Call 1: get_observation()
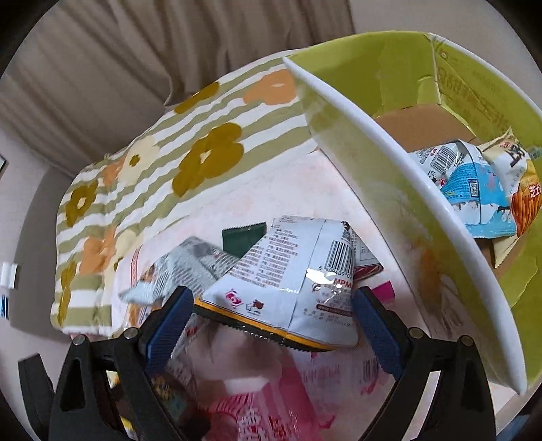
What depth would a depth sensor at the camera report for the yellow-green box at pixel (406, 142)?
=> 0.198 meters
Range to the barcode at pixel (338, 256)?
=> 0.131 meters
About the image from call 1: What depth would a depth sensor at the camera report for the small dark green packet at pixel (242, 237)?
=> 0.229 meters
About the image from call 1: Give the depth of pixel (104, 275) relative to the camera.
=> 0.562 meters
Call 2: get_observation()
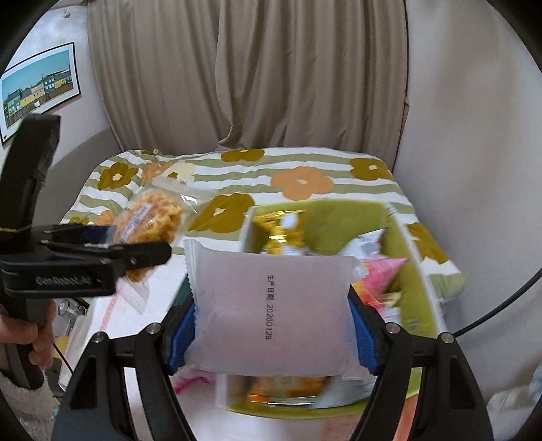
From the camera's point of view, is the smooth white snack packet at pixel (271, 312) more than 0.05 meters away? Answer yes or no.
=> yes
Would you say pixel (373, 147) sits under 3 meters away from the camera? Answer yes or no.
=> yes
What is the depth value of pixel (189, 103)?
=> 1.163 meters
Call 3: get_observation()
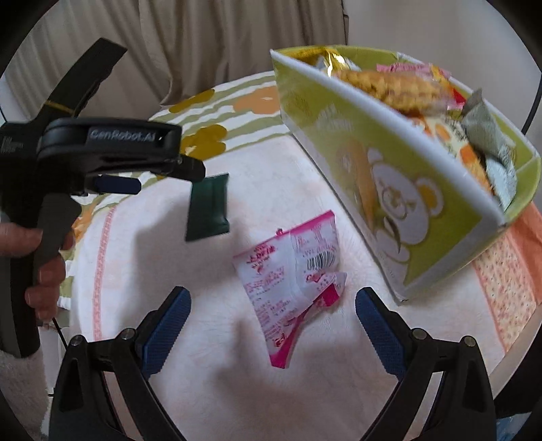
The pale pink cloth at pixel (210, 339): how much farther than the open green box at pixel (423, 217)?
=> 0.070 meters
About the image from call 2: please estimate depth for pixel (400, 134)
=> 1.039 meters
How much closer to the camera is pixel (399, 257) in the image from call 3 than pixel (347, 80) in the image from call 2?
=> 0.827 meters
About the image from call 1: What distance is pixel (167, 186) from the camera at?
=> 0.617 meters
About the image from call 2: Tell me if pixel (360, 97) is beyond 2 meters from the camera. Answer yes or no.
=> no
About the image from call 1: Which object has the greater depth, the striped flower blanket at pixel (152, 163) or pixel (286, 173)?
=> the striped flower blanket at pixel (152, 163)
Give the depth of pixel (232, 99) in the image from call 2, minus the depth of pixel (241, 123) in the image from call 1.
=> 0.421 meters
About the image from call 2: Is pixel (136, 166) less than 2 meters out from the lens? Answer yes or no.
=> yes
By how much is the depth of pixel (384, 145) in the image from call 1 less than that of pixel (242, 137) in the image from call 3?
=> 0.561 meters
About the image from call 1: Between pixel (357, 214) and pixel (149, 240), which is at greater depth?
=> pixel (149, 240)
